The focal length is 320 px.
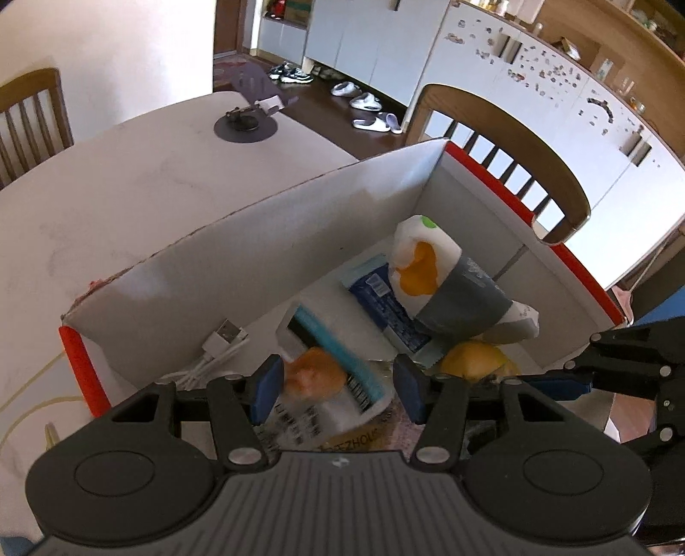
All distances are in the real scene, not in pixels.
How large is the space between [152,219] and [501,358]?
31.9cm

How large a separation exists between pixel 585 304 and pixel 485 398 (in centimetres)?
18.3

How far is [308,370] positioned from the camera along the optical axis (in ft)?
0.470

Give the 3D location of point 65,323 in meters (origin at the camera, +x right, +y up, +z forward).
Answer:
(-0.113, -0.016, 0.095)

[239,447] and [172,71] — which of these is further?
[172,71]

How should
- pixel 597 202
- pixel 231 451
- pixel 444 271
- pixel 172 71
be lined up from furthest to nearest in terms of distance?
pixel 597 202
pixel 172 71
pixel 444 271
pixel 231 451

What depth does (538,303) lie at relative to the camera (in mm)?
233

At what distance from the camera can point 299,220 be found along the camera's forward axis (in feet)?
0.591

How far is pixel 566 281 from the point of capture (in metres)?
0.202

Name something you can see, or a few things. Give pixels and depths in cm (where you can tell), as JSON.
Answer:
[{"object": "white tabletop", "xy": [129, 193], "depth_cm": 27.1}, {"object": "snack packet", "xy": [330, 381], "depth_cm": 14.3}, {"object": "black phone stand", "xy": [246, 122], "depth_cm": 36.6}, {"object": "blue-and-white carton", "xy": [385, 308], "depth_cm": 24.3}, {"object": "white USB cable", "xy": [223, 342]}]

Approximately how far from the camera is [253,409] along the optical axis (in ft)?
0.302

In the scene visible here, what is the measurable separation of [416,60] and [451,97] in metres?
1.342

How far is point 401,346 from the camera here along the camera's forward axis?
0.766 feet

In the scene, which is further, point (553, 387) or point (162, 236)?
point (162, 236)

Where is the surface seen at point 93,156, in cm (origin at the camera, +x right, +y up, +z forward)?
(-31.1, 16.3, 28.9)

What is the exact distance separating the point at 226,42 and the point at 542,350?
321.1cm

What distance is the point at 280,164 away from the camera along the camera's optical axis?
1.104ft

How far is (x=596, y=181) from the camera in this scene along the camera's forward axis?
3.931 feet
